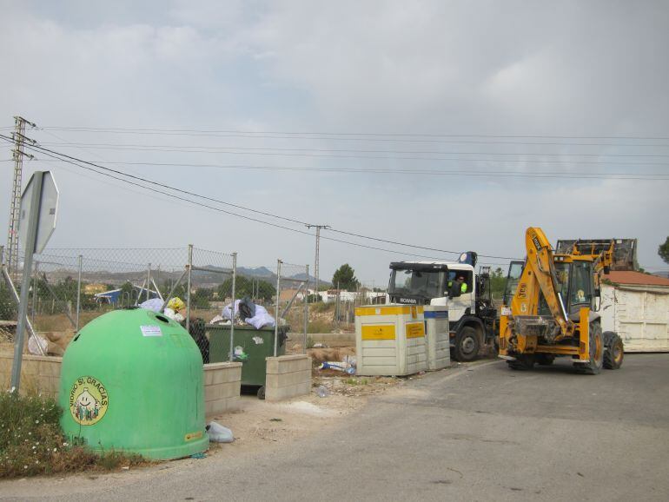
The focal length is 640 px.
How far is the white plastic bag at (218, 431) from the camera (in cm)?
733.2
